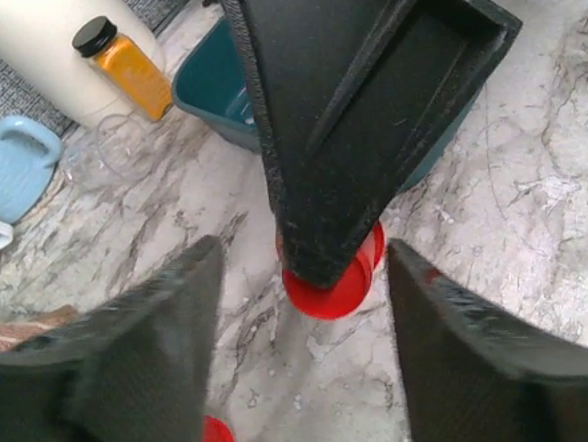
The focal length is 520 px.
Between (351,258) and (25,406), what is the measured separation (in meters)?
0.092

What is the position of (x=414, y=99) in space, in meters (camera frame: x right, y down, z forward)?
(0.028, -0.028, 0.118)

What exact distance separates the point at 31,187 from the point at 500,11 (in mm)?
540

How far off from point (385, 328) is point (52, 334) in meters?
0.245

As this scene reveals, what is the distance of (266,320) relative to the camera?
1.143 feet

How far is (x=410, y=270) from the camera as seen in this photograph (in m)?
0.113

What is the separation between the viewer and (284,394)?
0.315m

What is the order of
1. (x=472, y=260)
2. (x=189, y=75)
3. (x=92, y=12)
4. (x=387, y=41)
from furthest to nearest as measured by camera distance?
(x=92, y=12) > (x=189, y=75) > (x=472, y=260) > (x=387, y=41)

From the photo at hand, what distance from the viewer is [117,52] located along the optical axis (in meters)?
0.481

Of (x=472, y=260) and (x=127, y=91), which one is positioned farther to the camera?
(x=127, y=91)

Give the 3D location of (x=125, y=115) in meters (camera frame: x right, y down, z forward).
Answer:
(-0.181, -0.114, 0.559)

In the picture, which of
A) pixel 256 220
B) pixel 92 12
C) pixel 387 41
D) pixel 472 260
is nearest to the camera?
pixel 387 41

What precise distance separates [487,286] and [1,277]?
45.7cm

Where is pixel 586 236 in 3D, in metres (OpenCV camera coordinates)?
(0.159, 0.008, 0.278)

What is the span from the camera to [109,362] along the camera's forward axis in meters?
0.069

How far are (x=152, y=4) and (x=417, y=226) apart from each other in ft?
1.810

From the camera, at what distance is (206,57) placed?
45.5 centimetres

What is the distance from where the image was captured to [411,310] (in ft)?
0.342

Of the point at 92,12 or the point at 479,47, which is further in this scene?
the point at 92,12

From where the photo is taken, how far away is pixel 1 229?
1.699 feet

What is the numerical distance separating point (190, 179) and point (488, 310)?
1.299 ft

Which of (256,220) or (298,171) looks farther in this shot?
(256,220)

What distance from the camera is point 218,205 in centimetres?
42.9
